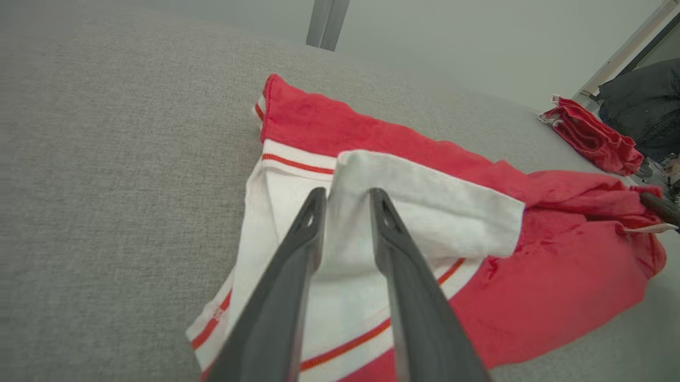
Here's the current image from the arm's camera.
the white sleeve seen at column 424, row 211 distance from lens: 13.4 cm
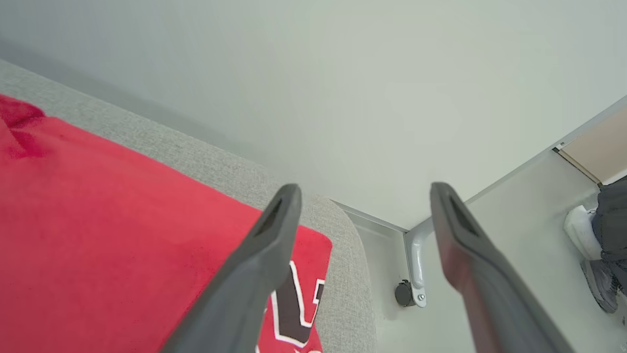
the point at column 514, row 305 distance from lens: 6.3 cm
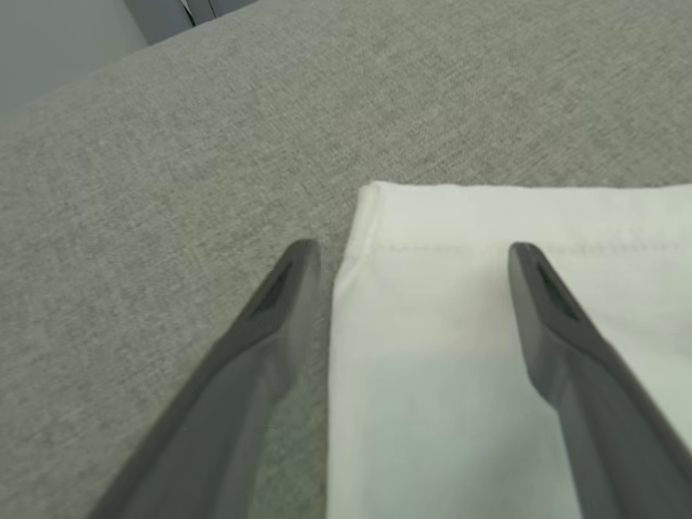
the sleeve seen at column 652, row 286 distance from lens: 10.2 cm
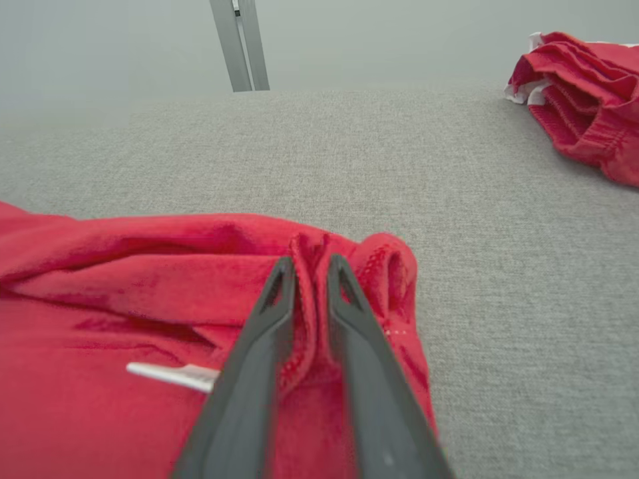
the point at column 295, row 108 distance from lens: 30.5 cm
